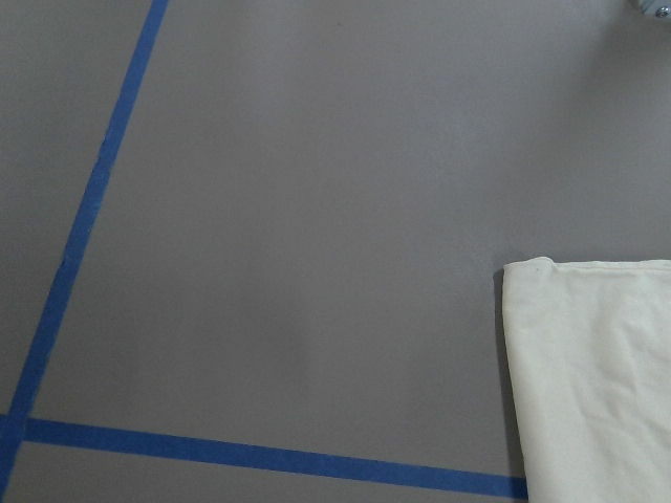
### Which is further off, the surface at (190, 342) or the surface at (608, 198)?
The surface at (608, 198)

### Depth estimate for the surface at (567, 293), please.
29 centimetres

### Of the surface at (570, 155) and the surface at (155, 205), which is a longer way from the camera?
The surface at (570, 155)

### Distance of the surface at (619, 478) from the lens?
25 centimetres

